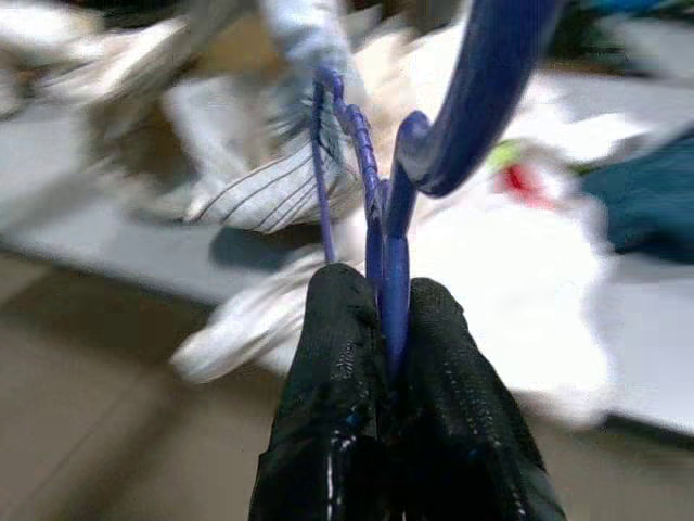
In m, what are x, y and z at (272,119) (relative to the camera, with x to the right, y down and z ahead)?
(-0.047, -0.090, 0.286)

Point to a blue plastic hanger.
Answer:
(478,98)

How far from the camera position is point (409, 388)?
6.7 cm

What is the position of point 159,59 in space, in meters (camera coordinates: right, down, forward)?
(-0.121, -0.130, 0.285)

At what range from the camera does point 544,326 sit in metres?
0.21

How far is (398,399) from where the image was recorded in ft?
0.23

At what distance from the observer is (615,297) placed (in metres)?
0.30

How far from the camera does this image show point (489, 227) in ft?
0.81

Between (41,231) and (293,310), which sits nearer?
(293,310)

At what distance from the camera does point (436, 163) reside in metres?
0.06

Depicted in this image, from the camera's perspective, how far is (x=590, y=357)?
0.21m

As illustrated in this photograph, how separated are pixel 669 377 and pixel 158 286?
1.063 feet

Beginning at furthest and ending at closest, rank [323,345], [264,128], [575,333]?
[264,128], [575,333], [323,345]

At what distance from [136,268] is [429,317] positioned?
30.6 centimetres

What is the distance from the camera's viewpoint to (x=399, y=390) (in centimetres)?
7.0

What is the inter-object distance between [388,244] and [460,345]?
0.074 feet

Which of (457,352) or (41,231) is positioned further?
(41,231)

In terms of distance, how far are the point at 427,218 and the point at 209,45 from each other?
0.589 feet
